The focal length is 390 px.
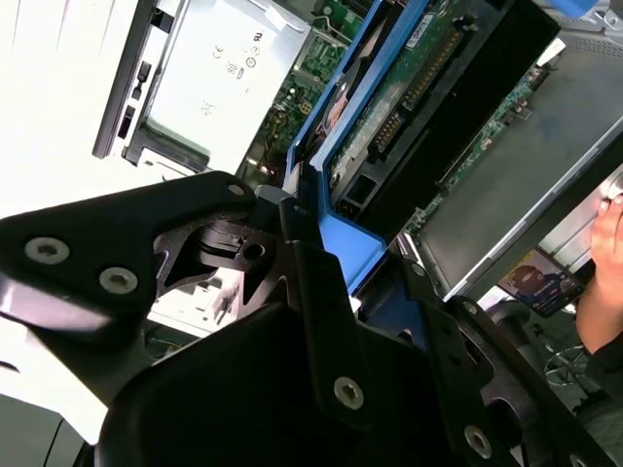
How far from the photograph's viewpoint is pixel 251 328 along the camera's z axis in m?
0.077

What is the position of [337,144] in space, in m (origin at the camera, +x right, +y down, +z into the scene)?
(0.011, -0.036, 0.159)

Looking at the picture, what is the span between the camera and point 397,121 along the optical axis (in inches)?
4.87

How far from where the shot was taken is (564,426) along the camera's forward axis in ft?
0.297

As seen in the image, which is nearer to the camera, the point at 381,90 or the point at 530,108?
the point at 381,90

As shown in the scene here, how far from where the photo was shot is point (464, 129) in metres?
0.119

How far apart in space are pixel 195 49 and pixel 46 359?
248mm

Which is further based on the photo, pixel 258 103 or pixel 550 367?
pixel 550 367

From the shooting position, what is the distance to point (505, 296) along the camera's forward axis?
60.4 cm

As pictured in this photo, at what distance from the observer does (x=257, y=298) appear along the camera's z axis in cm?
10.3

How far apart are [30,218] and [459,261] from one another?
14.98 inches

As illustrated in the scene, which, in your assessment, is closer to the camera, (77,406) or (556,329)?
(77,406)

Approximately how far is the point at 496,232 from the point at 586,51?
20.0 cm

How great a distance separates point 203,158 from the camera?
30.4 centimetres

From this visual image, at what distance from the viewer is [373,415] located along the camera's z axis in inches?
2.54

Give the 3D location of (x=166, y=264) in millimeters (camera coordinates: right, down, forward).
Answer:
(-35, 8, 93)

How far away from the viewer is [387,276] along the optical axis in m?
0.132

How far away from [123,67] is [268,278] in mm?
226

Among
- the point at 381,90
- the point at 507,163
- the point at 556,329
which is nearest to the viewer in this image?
the point at 381,90

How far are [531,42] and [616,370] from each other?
86.2 centimetres

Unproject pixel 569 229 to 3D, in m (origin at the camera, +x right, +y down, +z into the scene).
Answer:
(0.370, -0.003, 0.543)

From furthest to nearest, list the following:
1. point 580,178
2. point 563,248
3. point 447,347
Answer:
point 563,248 > point 580,178 > point 447,347

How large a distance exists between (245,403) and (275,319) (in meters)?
0.021
